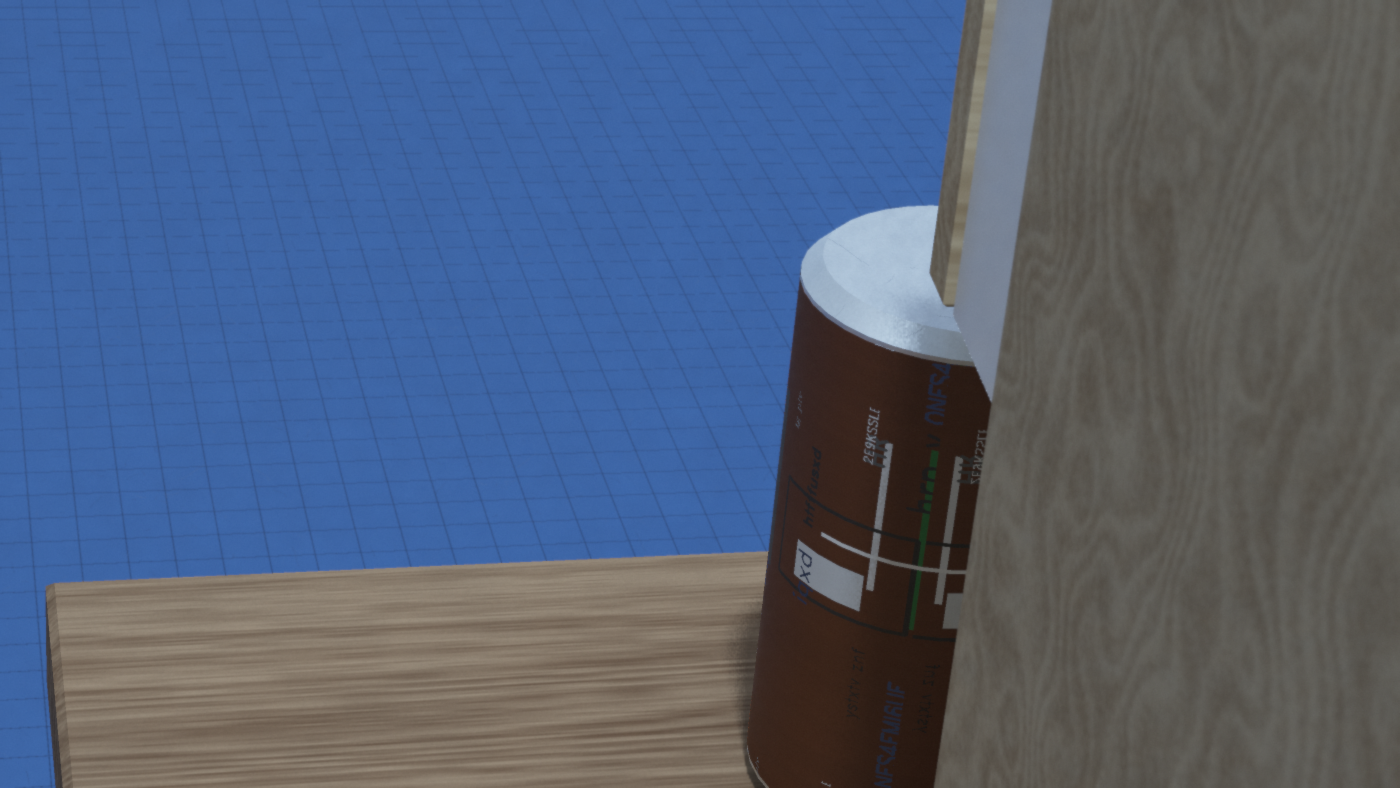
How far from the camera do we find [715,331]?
262.3 centimetres

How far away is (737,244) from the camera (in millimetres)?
2777

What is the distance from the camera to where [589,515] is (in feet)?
7.67

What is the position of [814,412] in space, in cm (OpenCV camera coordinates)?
(2.3, 0.4, 61.8)

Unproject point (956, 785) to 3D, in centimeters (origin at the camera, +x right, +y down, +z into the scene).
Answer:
(3.8, 5.8, 45.9)

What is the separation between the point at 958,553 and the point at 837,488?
27mm

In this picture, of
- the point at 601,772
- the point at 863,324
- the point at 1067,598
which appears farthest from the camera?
the point at 601,772

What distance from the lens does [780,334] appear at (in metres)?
2.63

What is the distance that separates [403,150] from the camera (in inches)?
113.87

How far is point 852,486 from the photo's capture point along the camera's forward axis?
0.61 metres

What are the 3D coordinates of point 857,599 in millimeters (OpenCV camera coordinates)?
(32, 41, 625)

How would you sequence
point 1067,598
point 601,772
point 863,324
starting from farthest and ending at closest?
point 601,772 > point 863,324 > point 1067,598

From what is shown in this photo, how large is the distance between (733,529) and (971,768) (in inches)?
74.33

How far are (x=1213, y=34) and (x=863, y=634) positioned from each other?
0.29 m

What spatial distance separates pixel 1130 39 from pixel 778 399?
2.15 meters

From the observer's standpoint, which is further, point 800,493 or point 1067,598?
point 800,493

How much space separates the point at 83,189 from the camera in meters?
2.76

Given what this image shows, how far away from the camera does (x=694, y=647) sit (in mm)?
715

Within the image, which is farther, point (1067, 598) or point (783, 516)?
point (783, 516)

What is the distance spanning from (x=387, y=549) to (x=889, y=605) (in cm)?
167.0

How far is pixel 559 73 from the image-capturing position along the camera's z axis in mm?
3088

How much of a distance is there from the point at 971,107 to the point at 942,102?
8.575 ft
